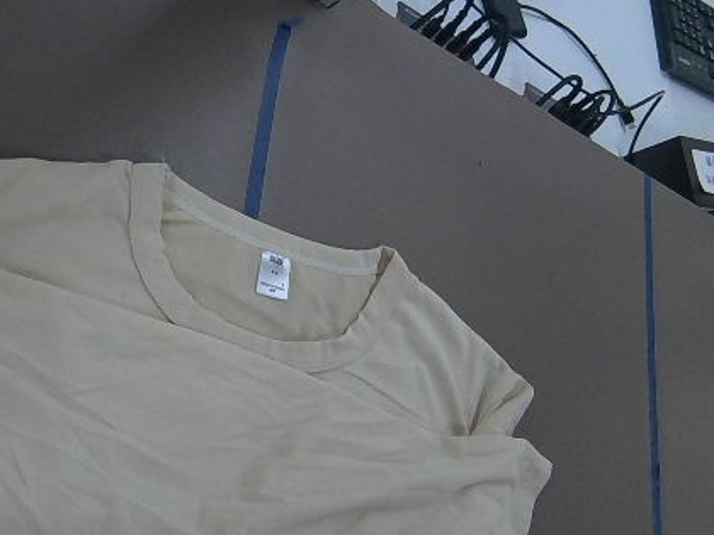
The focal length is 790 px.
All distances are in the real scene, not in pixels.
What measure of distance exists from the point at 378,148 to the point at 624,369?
0.286 meters

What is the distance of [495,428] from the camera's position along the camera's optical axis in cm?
53.3

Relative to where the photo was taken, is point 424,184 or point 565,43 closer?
point 424,184

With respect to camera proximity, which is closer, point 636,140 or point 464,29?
point 464,29

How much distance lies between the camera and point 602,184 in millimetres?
702

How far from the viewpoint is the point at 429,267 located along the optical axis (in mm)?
537

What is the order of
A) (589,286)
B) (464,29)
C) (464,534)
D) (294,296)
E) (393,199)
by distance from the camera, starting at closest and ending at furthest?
(294,296), (464,534), (393,199), (589,286), (464,29)

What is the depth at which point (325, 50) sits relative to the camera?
1.705 ft

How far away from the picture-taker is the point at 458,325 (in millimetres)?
539

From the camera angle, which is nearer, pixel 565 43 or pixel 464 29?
pixel 464 29

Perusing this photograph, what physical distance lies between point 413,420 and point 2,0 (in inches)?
13.10

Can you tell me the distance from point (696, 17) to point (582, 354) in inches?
27.46

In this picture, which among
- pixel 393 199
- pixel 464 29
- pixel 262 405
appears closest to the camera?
pixel 262 405

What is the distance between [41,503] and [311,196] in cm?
23.7

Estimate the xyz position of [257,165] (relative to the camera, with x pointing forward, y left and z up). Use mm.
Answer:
(462, 59, 60)

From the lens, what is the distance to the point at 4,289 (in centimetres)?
34.9

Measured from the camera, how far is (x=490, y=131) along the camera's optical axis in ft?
2.019

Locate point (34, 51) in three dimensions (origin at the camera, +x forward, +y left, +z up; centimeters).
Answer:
(38.7, 16.2, 10.9)

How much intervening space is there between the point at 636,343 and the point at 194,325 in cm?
41.4

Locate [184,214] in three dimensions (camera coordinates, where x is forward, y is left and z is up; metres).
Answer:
(0.421, 0.093, 0.028)

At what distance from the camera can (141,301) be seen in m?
0.393

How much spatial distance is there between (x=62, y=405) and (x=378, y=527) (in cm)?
19.9

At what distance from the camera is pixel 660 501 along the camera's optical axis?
2.120ft
